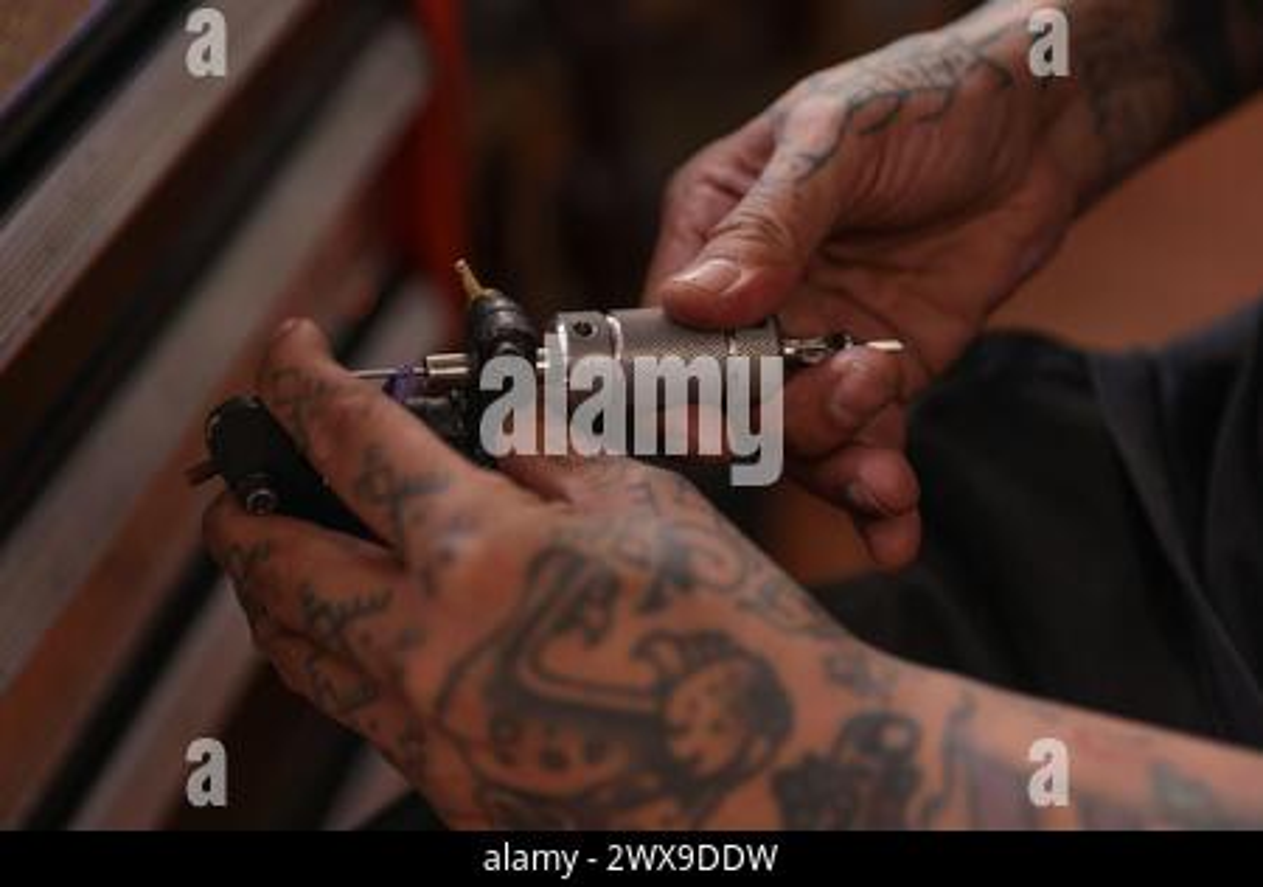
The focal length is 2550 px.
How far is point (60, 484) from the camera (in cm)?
56.5
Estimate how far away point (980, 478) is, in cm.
61.7
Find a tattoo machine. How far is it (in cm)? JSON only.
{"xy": [464, 397], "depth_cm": 51.1}
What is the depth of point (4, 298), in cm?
52.0
